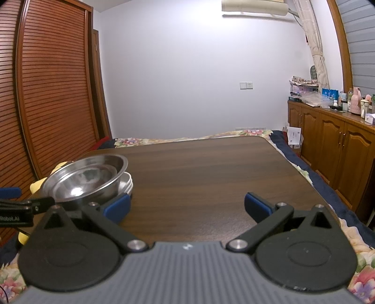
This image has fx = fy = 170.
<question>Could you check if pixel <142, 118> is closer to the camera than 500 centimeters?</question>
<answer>Yes.</answer>
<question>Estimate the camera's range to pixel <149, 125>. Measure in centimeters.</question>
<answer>226.0 centimeters.</answer>
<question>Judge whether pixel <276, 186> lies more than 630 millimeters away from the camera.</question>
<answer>No.</answer>
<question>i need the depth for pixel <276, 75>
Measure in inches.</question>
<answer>71.9 inches.</answer>
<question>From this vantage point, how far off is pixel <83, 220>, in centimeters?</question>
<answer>7.3 centimeters.</answer>
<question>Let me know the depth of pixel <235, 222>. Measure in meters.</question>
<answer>0.217 meters.</answer>
